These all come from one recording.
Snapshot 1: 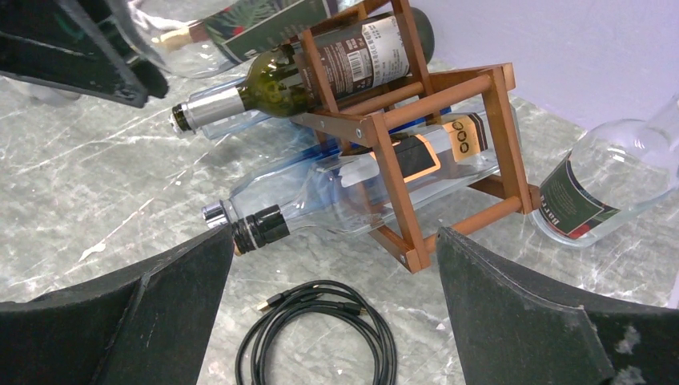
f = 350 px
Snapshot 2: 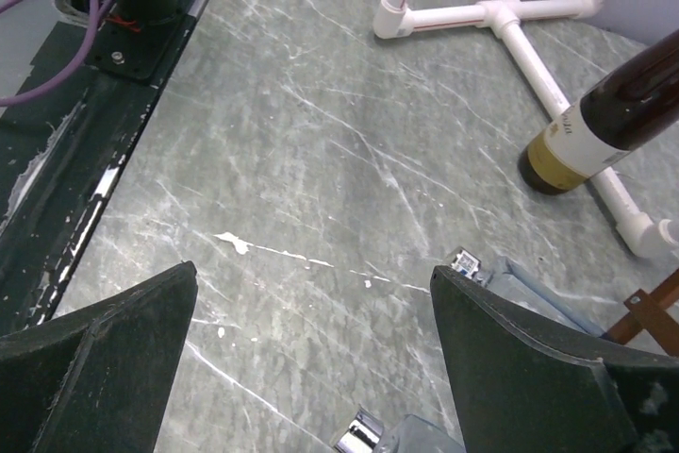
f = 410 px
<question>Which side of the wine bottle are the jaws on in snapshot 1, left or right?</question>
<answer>Left.</answer>
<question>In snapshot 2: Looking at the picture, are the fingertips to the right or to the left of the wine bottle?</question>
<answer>Left.</answer>
